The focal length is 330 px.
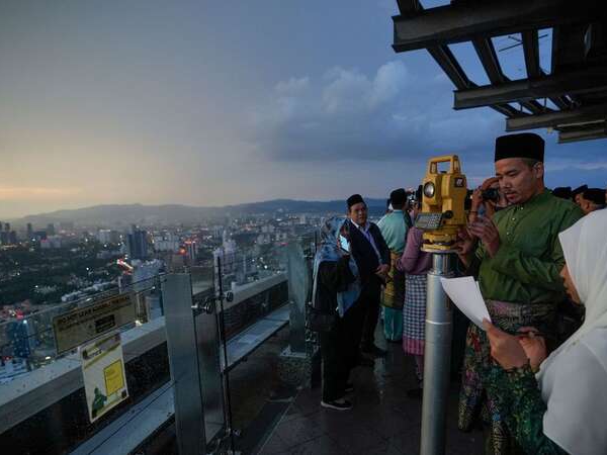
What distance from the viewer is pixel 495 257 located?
5.65 feet

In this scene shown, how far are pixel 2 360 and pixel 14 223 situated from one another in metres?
4.77

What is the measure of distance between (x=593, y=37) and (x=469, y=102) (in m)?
2.63

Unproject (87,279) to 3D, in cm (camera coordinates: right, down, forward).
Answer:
(-153, 37, 242)

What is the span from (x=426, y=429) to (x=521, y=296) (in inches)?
37.4

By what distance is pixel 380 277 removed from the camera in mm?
3673

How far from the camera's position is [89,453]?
6.01 ft

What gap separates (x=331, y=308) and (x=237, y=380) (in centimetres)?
152

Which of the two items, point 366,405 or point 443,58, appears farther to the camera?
point 443,58

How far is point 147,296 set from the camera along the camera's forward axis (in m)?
2.00

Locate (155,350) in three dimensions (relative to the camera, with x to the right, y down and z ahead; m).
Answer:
(-1.16, 0.97, 2.65)

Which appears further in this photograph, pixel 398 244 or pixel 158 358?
pixel 398 244

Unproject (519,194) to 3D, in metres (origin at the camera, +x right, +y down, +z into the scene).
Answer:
(1.29, -0.19, 1.88)

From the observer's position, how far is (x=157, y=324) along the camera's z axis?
110 inches

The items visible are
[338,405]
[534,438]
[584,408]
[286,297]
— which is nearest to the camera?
[584,408]

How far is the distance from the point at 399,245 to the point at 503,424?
2.57m

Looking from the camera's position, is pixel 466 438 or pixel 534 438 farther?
pixel 466 438

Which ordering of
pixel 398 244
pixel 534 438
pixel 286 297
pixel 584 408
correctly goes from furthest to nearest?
pixel 286 297, pixel 398 244, pixel 534 438, pixel 584 408

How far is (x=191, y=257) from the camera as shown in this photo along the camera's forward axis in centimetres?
227

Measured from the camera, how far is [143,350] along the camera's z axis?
2.46 meters

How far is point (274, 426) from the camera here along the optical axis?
2.92 m

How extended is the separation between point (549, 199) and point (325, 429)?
8.21 ft

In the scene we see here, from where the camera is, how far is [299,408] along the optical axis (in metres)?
3.14
